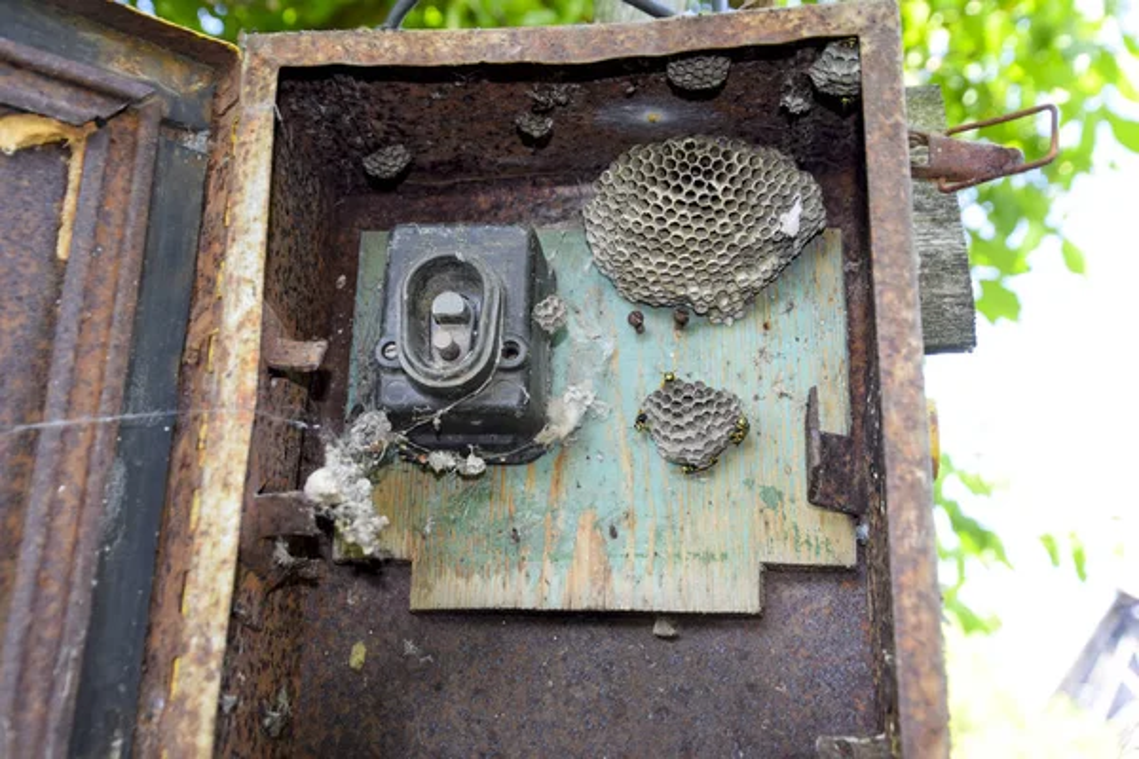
Give the depth of the wooden board at [619, 471] relative to the camera. (in mm) Roughly is fine. 640 millimeters
how wide the wooden board at [619, 471] is, in mm? Roughly is fine. 205 millimeters
